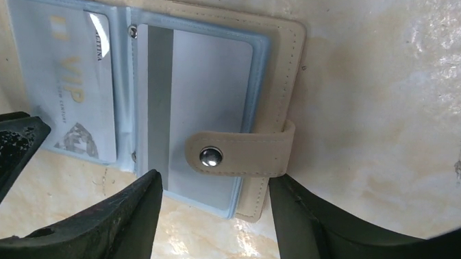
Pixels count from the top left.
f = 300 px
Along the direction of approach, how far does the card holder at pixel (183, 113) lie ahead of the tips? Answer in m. about 0.020 meters
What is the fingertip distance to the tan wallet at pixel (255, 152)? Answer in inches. about 1.3 inches
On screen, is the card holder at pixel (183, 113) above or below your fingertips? above
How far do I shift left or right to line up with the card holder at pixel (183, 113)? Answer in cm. left: 1.6 centimeters
